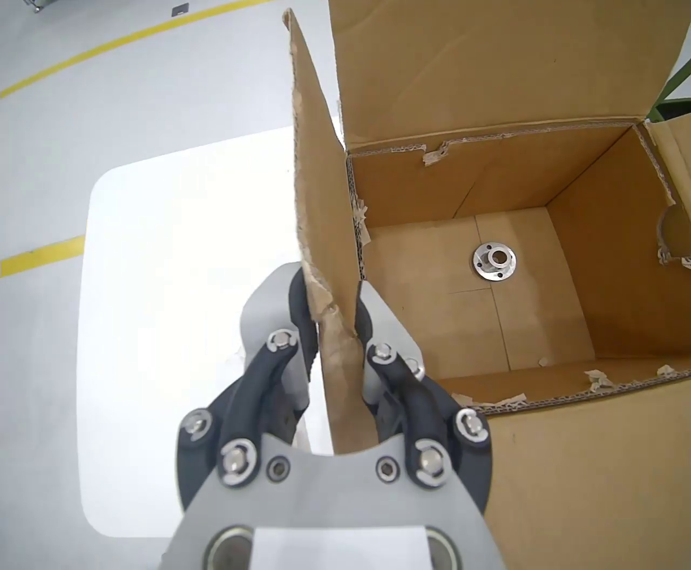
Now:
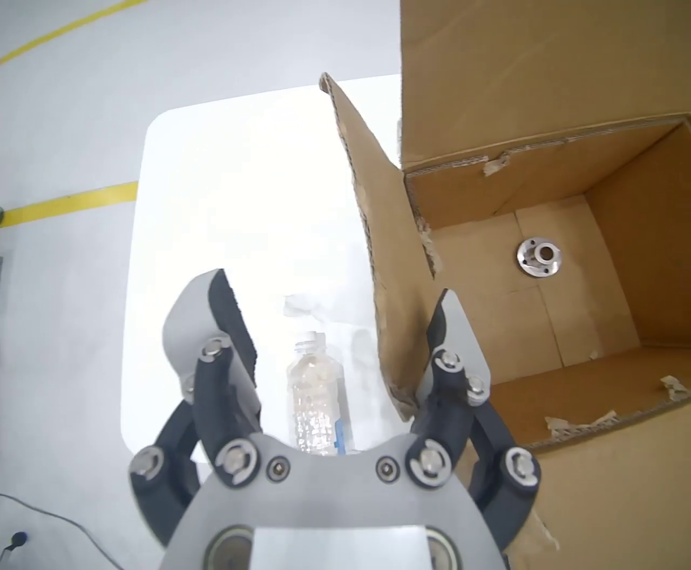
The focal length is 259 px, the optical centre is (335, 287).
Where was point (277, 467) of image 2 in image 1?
on the gripper
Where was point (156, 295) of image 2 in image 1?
[106, 361]
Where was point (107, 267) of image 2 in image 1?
[74, 321]
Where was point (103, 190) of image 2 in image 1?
[66, 242]
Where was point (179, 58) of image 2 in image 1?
[138, 106]
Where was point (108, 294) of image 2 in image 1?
[76, 349]
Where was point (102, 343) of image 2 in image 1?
[72, 402]
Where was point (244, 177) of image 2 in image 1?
[190, 230]
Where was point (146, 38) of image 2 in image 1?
[104, 88]
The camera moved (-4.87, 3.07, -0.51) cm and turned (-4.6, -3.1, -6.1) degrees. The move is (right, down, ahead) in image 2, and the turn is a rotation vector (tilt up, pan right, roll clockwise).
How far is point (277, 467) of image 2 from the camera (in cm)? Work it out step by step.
Match in image 1: it moves with the camera, so can't triangulate
Depth ~ 6.0 cm
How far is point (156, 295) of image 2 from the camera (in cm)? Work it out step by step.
Match in image 1: (106, 361)
Lens distortion: too large to triangulate
Depth ~ 39.1 cm
